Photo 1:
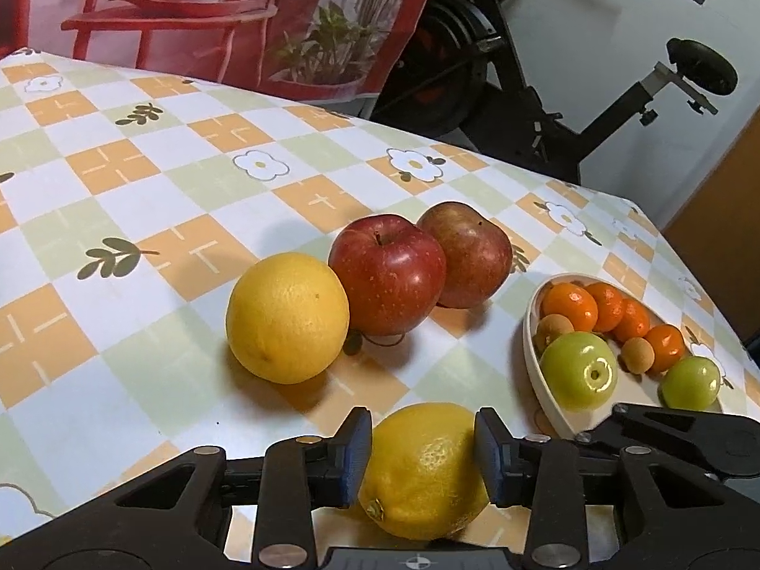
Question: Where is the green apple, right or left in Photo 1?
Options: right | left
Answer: right

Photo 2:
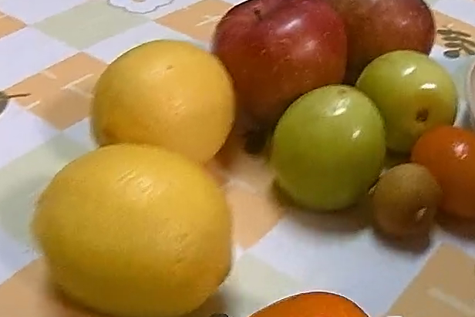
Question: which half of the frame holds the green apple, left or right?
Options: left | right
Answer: right

